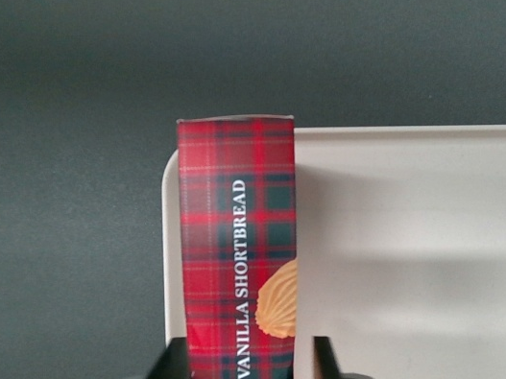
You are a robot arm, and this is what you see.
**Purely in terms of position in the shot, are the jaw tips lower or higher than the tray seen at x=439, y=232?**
In the shot, the jaw tips appear lower than the tray seen at x=439, y=232.

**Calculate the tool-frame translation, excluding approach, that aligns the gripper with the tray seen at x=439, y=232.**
Go 4.5 inches to the right and 1.6 inches up.

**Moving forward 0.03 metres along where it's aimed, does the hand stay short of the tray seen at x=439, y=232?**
yes

